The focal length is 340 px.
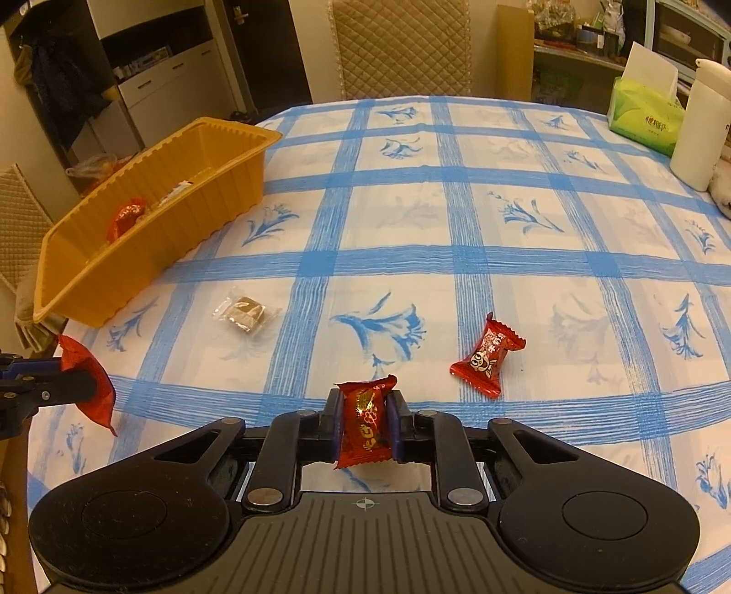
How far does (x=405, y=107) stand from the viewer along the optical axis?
421 mm

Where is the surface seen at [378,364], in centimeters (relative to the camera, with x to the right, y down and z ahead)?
(0.7, 2.8, 19.6)

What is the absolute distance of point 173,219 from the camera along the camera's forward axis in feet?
0.810

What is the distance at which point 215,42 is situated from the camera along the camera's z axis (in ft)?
6.467

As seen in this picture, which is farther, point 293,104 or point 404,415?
point 293,104

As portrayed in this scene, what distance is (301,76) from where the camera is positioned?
7.896ft

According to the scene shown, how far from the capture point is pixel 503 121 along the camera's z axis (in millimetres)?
377

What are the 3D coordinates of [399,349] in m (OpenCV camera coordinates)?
(0.020, 0.020, 0.200)

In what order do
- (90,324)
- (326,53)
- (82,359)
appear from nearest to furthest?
(82,359) → (90,324) → (326,53)

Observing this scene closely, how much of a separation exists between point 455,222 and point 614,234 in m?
0.148

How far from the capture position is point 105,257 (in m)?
0.205

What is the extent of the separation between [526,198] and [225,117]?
2.992 m

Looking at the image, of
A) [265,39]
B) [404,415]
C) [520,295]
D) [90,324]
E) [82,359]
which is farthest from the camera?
[265,39]

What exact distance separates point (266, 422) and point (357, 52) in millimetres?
1096

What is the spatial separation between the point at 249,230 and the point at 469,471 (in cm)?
28.5

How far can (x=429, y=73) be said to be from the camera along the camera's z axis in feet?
2.843

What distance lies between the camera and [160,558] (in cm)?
3.5

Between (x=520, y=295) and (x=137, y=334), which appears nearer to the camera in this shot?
(x=520, y=295)

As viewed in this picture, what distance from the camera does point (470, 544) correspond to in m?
0.044

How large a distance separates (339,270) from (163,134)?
2.362 m

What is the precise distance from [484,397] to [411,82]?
3.525ft

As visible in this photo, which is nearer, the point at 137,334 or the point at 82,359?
the point at 82,359

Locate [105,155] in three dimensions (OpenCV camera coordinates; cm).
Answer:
(-166.3, -102.8, 153.3)
